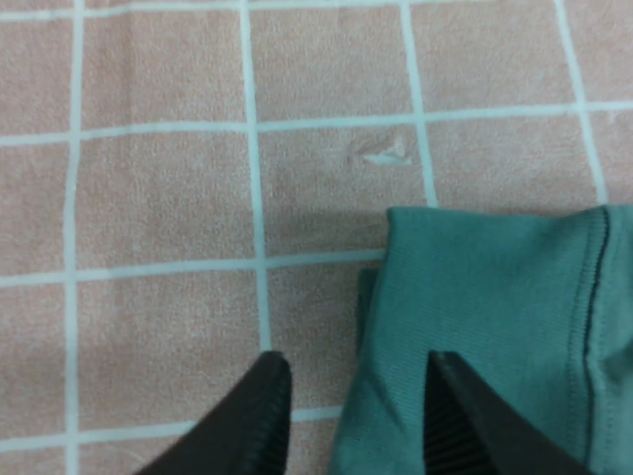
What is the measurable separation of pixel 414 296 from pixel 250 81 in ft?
0.247

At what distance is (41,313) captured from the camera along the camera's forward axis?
0.150m

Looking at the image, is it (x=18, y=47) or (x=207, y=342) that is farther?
(x=18, y=47)

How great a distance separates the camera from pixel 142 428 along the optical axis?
0.465 feet

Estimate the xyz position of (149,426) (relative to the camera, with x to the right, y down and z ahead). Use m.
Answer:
(-0.039, 0.044, 0.142)

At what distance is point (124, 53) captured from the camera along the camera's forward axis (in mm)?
171

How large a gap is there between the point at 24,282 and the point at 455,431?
0.113 meters

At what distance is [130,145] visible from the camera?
0.534 feet

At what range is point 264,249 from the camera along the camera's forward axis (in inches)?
6.07

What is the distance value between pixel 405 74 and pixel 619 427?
0.353 feet

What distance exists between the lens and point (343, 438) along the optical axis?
0.140 m

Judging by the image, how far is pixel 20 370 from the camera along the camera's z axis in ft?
0.480

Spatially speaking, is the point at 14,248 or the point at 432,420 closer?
the point at 432,420

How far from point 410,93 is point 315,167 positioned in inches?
1.39

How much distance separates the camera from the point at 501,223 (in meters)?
0.150

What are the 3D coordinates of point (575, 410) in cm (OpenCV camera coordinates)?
(6.1, 4.1, 13.8)

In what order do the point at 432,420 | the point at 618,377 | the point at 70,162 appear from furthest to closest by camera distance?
the point at 70,162 > the point at 618,377 > the point at 432,420

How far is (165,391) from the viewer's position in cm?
14.4

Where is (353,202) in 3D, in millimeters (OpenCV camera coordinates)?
(10, -9, 158)

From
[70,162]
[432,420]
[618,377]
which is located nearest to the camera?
[432,420]

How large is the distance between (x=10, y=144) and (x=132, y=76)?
3.6 cm

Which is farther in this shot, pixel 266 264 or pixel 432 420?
pixel 266 264

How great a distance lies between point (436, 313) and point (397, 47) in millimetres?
78
